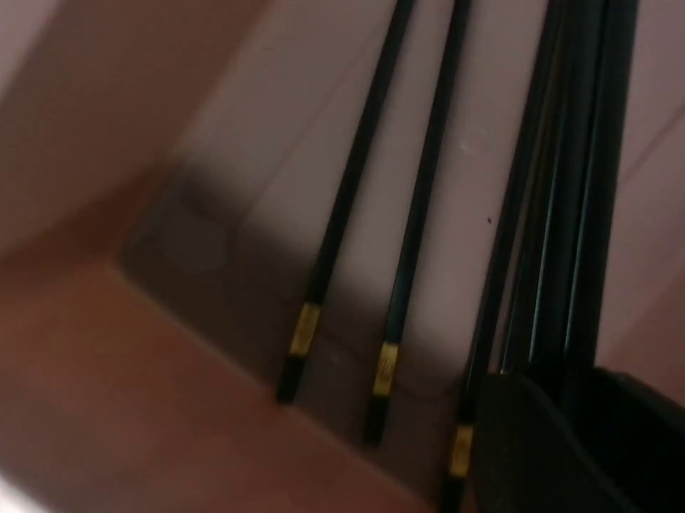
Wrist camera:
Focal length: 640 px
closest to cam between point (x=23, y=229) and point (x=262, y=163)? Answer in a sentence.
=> Point (x=23, y=229) sits closer.
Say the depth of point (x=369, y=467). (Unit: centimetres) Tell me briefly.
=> Close to 24.7 cm.
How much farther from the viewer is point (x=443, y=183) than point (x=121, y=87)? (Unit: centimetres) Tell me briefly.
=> Around 4.6 cm deeper.
